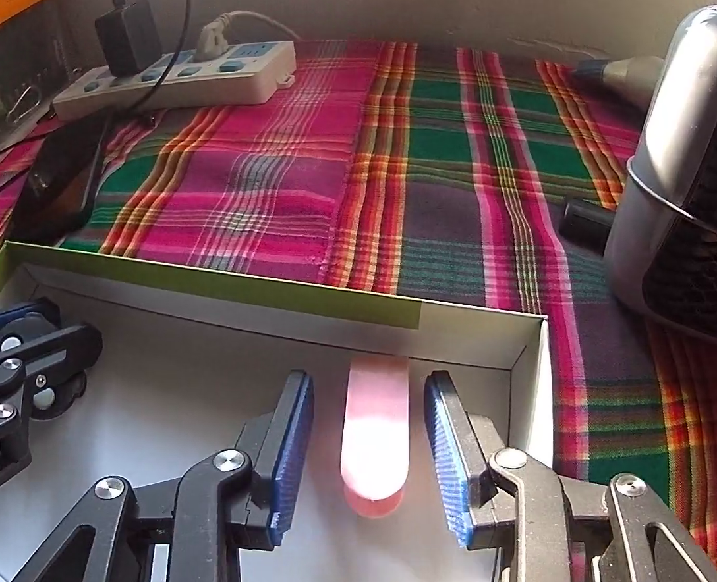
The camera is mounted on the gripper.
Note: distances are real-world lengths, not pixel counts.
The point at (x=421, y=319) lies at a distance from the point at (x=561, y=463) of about 7 centimeters.
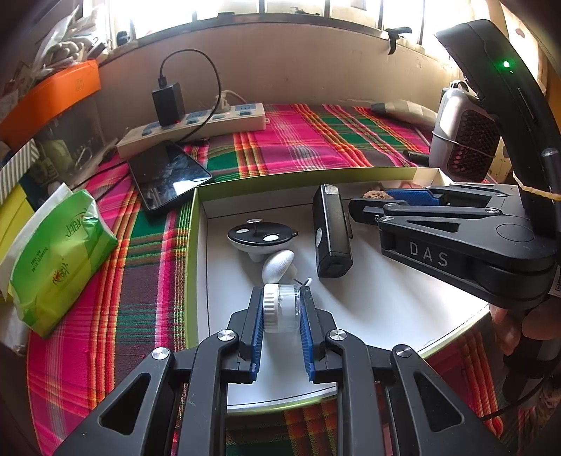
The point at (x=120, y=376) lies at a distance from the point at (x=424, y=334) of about 21 centimeters.
